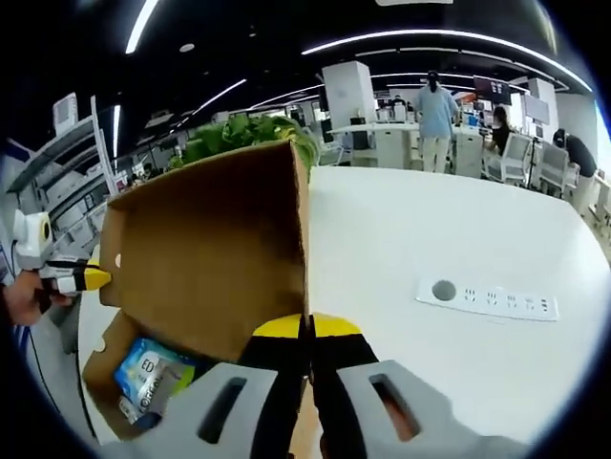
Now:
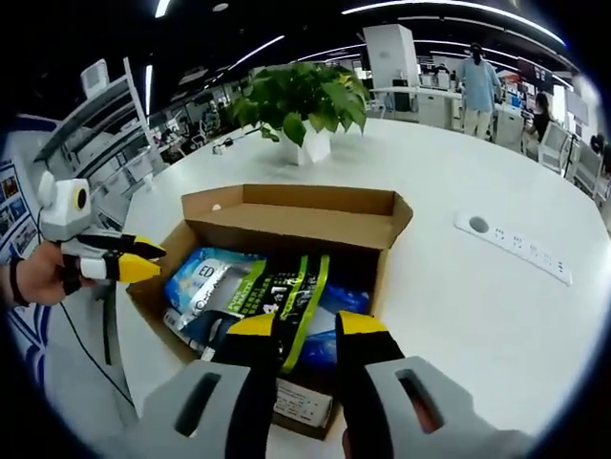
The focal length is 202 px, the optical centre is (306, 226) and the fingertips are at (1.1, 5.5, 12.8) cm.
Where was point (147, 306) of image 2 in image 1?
[101, 394]
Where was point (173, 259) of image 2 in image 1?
[117, 348]
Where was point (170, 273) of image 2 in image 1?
[117, 362]
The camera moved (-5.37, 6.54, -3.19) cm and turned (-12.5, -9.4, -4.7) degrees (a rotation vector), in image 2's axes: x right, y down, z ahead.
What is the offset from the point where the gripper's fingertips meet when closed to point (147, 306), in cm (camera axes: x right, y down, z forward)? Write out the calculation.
Same point in image 1: (101, 394)
Lens distortion: too large to triangulate
Estimated depth ≈ 19.9 cm
Right of the camera ≈ -22.2 cm
Down from the camera ≈ 11.2 cm
From the fingertips = (right, down, depth) - fingertips = (-22.2, 11.2, 19.9) - (1.1, 5.5, 12.8) = (-23.3, 5.7, 7.1) cm
Between the fingers? no
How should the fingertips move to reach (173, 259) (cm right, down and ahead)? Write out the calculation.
Same point in image 1: (117, 348)
Lens distortion: too large to triangulate
Estimated depth ≈ 25.7 cm
Right of the camera ≈ -20.4 cm
Down from the camera ≈ 5.1 cm
From the fingertips = (right, down, depth) - fingertips = (-20.4, 5.1, 25.7) - (1.1, 5.5, 12.8) = (-21.5, -0.4, 12.9) cm
Between the fingers? no
